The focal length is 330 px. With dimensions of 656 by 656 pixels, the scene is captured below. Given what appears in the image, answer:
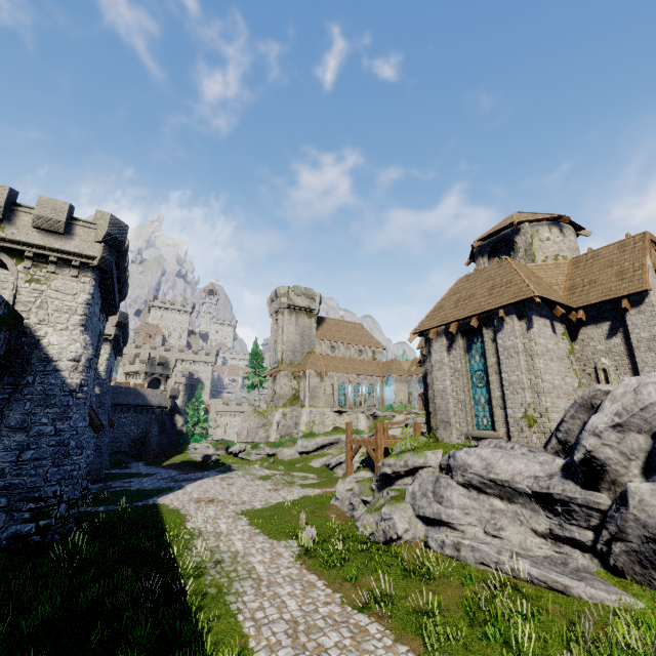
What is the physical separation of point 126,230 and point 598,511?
2528 cm

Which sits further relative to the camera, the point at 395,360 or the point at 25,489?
the point at 395,360

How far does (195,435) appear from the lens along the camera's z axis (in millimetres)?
59156

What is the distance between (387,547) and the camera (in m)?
12.8

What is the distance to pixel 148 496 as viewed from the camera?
78.3 feet

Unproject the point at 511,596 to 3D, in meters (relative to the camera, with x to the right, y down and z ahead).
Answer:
(5.09, 7.41, 9.07)

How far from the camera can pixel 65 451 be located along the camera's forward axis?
1594 cm

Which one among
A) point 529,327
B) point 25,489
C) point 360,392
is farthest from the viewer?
point 360,392

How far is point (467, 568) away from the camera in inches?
391

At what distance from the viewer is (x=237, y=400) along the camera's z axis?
76.0m

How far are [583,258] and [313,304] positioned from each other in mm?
44304

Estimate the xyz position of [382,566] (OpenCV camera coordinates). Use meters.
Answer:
(1.86, 8.07, 11.11)

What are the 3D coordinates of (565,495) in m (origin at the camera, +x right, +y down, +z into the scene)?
(6.93, 4.90, 9.59)

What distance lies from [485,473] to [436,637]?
5138 mm

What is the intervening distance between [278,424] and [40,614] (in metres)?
40.3

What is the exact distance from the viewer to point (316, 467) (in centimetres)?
3572

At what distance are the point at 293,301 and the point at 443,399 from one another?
4176cm

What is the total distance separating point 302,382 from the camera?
51.9 m

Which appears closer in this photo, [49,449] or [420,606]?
[420,606]

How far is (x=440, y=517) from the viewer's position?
12062mm

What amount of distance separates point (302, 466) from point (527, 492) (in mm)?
29017

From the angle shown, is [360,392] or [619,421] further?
[360,392]

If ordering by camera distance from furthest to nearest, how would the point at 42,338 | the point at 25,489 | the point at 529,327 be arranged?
the point at 42,338
the point at 25,489
the point at 529,327
